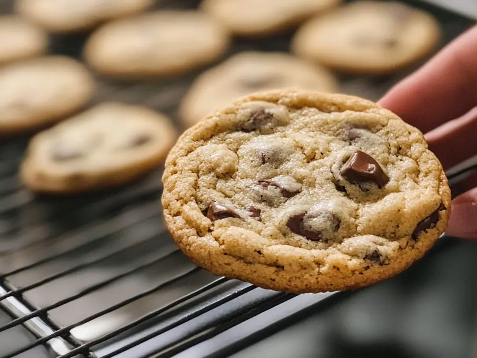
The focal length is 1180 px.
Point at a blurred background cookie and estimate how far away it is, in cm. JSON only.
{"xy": [250, 80], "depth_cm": 52.5}
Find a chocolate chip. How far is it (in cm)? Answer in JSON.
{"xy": [229, 212], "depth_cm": 33.5}
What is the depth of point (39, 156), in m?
0.473
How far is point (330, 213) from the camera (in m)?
0.333
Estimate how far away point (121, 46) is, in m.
0.552
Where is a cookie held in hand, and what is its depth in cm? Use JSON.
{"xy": [305, 191], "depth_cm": 34.3}
